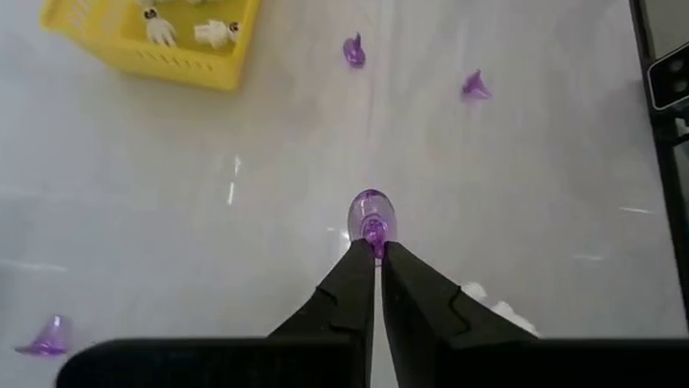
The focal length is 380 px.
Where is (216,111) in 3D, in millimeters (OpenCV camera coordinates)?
(-90, -58, 267)

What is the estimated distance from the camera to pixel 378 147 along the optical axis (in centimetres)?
27.6

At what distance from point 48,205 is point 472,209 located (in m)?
0.279

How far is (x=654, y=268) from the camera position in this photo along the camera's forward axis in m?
0.278

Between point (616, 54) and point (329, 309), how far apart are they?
0.382 meters

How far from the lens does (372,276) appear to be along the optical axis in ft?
0.269

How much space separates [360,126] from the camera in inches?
10.95

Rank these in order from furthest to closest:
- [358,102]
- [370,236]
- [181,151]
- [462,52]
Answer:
1. [462,52]
2. [358,102]
3. [181,151]
4. [370,236]

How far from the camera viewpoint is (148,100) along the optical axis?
0.860ft

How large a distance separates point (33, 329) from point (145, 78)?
0.564 feet

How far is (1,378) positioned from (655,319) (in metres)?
0.414

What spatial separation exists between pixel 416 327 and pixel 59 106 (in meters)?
0.288

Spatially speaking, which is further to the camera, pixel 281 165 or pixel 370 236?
pixel 281 165

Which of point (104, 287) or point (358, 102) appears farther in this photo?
point (358, 102)

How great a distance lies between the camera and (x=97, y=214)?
0.781 ft

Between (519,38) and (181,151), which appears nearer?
(181,151)

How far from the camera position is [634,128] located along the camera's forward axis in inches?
12.18

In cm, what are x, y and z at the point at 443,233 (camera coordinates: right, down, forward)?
(6.9, 2.7, 26.5)

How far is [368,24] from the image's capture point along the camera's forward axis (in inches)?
11.95

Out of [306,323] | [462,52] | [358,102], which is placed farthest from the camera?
[462,52]

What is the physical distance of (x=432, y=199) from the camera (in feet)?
0.887

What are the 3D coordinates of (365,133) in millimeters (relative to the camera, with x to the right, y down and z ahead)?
(15, -44, 277)
